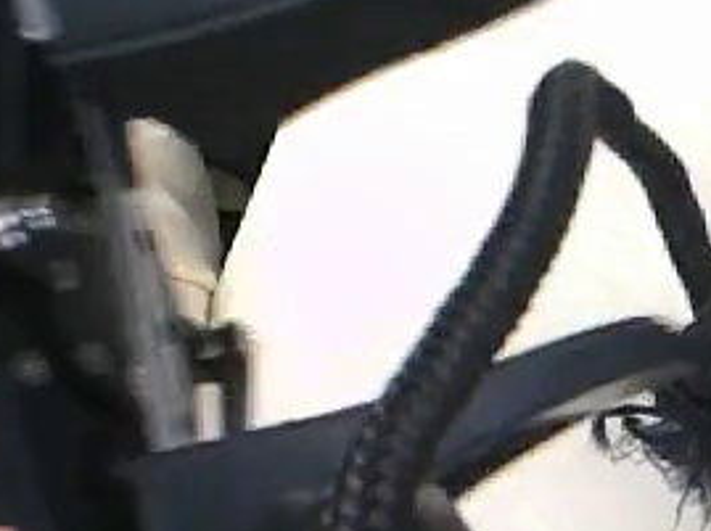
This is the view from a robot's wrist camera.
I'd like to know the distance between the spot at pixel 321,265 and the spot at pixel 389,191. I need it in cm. about 5.6 centimetres
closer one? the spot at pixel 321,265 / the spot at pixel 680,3 the spot at pixel 680,3
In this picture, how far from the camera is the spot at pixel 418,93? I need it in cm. about 59.9 centimetres
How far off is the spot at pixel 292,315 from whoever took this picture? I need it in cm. about 63.9 centimetres
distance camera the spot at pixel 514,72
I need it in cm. about 54.7 centimetres
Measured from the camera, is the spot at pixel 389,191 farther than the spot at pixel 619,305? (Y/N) Y
